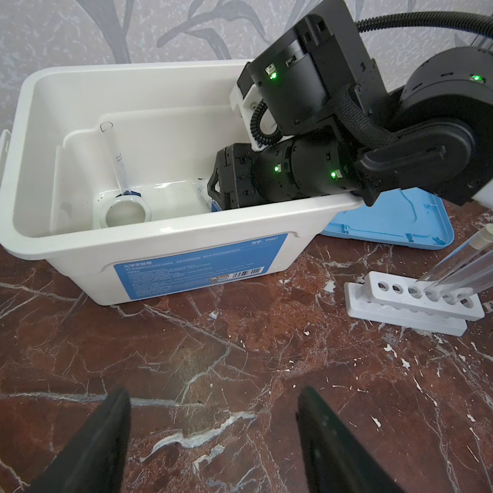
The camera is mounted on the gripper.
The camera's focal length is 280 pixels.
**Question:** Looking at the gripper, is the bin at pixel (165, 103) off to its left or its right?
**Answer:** It's left for the bin at pixel (165, 103).

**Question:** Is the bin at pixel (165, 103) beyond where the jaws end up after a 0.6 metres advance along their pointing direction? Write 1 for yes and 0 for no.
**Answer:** 0

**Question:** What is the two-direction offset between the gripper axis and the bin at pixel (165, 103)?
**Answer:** Move 0.061 metres left and 0.080 metres up.

